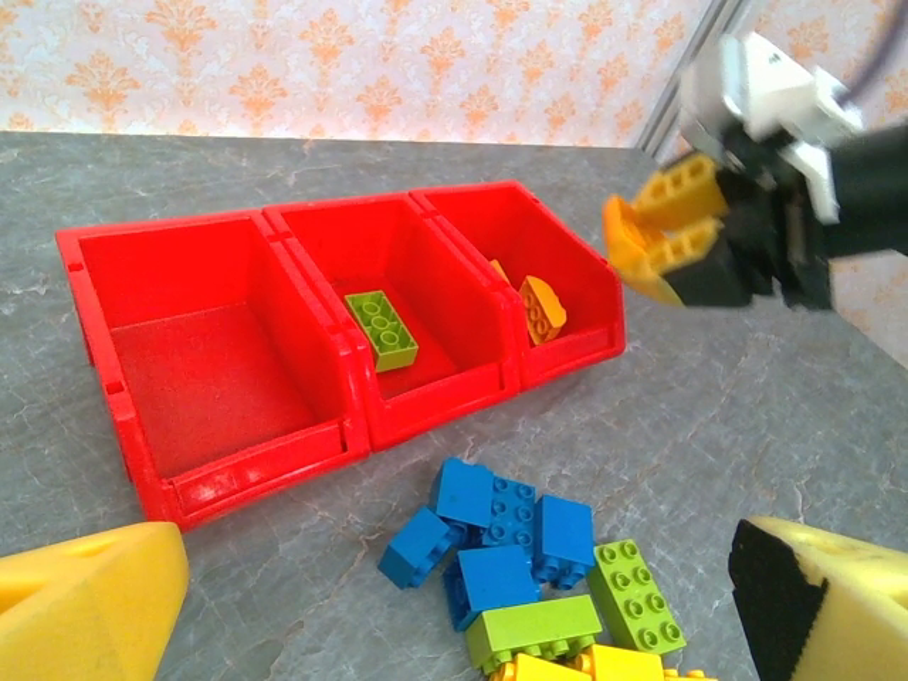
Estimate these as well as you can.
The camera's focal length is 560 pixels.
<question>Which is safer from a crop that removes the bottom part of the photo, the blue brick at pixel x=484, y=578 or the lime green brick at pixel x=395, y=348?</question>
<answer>the lime green brick</answer>
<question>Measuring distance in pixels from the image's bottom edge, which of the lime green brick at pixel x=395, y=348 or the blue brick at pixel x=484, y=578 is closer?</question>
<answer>the blue brick</answer>
